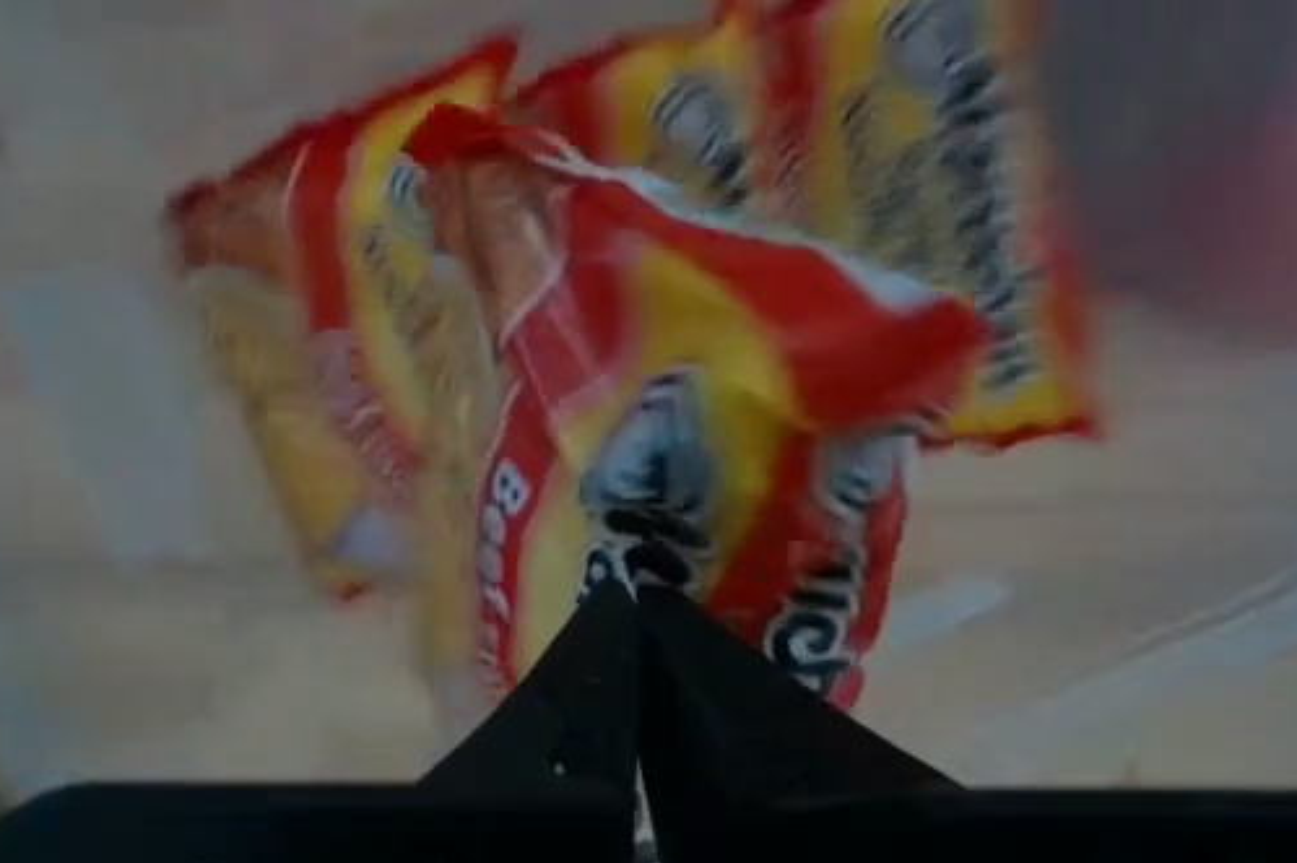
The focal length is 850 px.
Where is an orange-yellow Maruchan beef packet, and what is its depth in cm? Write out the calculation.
Position in the image: (227, 211)
Edge pixels: (234, 169), (328, 587)
Size in the image = sqrt((328 - 234)**2 + (587 - 169)**2) = 428 px
Physical size ~ 13.1 cm
Depth = focal length * physical size / size in the image = 850 * 13.1 / 428 = 26.0 cm
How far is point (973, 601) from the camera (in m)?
0.323
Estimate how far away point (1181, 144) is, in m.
0.288
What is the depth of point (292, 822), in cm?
3.4
